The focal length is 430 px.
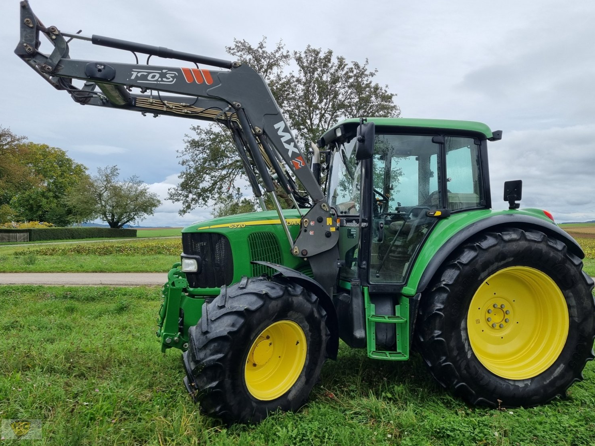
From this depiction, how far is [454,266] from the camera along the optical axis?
3.55 metres

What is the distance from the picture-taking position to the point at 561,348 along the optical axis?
3.78m

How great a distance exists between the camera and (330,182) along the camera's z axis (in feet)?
14.9

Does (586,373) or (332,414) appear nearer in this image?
(332,414)

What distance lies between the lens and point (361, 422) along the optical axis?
3244 millimetres

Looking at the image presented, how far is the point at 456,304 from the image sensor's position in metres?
3.54

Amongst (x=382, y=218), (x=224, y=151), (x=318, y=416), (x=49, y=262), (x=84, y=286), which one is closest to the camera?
(x=318, y=416)

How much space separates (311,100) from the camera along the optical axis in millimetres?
22733

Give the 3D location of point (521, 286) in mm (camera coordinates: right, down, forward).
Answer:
(2052, 580, 3936)

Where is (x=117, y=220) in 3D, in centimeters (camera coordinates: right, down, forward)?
(-1925, -25, 4647)

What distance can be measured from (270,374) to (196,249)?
1.31 m

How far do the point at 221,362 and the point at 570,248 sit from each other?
3258 millimetres

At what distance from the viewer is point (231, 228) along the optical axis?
3.97 m

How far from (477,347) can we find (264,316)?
75.0 inches

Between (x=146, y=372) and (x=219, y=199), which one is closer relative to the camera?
(x=146, y=372)

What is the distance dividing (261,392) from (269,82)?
20369 mm

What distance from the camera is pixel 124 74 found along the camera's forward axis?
3536mm

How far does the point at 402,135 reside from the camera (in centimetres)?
398

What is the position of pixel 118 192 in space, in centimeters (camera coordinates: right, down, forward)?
(-1879, -323, 4561)

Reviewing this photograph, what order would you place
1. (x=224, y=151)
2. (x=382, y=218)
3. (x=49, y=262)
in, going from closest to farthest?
1. (x=382, y=218)
2. (x=49, y=262)
3. (x=224, y=151)

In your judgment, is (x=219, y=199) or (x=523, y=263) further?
(x=219, y=199)

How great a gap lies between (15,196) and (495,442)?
161 ft

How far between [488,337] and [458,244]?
946 millimetres
